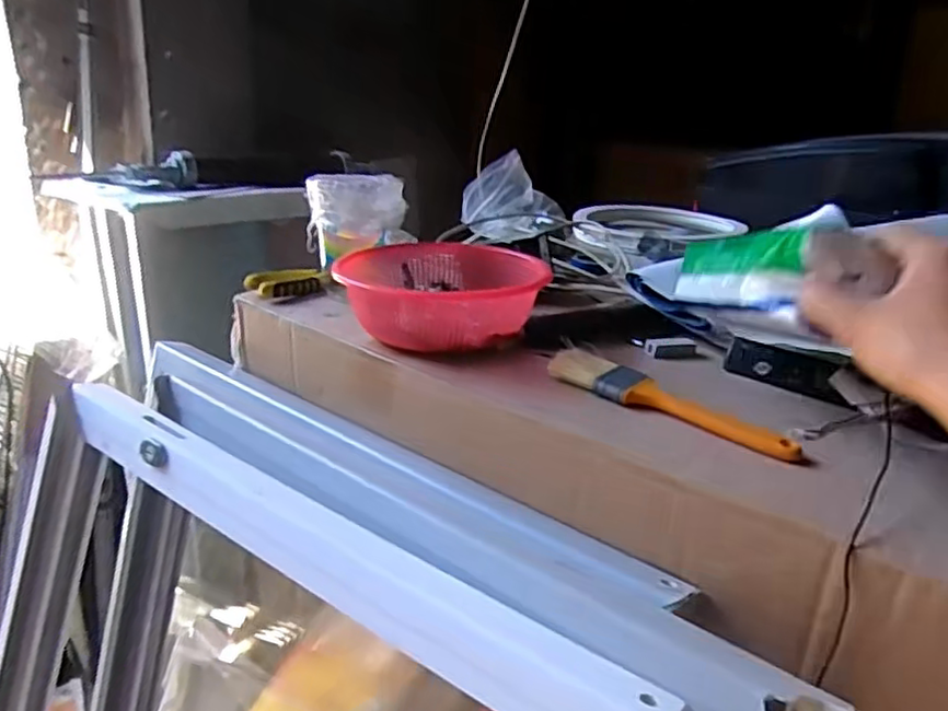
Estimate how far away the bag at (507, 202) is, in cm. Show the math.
Endpoints: (485, 166), (538, 236)
Real size ≈ 11.5 cm
Size in the image = √((538 − 485)² + (236 − 166)²) = 88 px
Focal length ≈ 720 px
Depth = focal length × real size ÷ size in the image = 720 × 11.5 ÷ 88 = 94.1 cm
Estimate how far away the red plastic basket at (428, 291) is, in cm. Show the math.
Endpoints: (330, 275), (551, 275)
Real size ≈ 19.6 cm
Size in the image = 551 − 330 = 221 px
Depth = focal length × real size ÷ size in the image = 720 × 19.6 ÷ 221 = 63.9 cm
